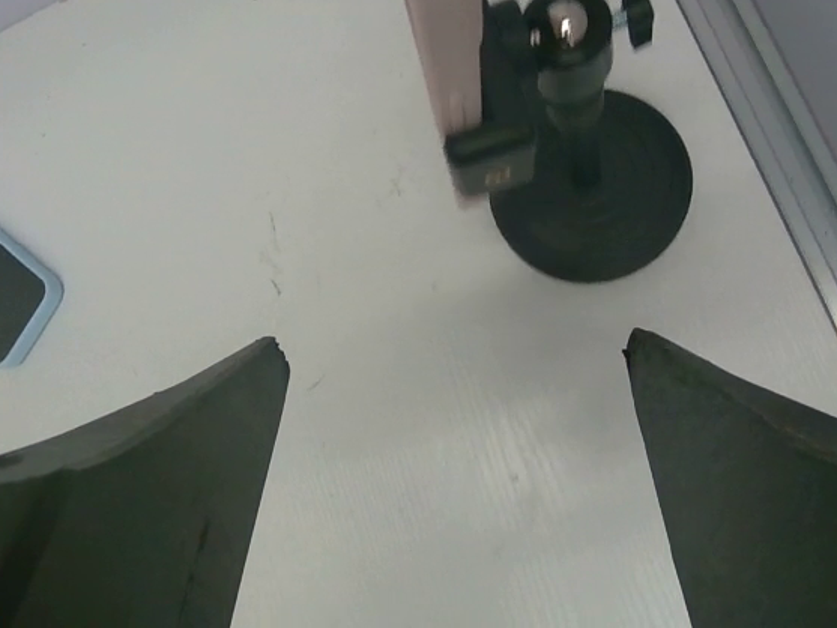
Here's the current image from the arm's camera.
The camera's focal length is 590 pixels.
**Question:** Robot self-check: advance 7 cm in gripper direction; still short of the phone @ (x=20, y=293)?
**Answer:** Yes

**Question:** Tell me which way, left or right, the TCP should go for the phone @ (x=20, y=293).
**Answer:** Left

